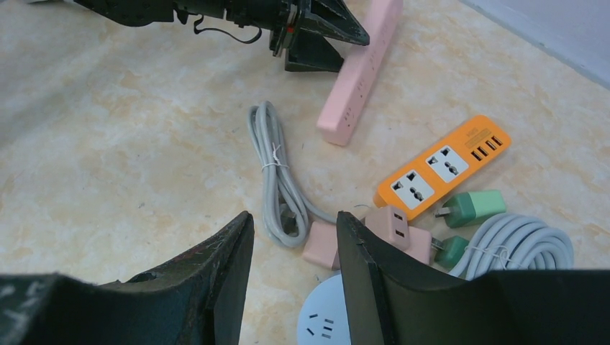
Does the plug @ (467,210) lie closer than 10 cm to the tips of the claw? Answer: no
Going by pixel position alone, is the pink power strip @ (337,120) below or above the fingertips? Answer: above
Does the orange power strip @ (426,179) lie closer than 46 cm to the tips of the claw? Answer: yes
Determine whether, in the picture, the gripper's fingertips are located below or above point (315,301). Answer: above
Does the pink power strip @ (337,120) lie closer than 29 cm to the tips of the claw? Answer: yes
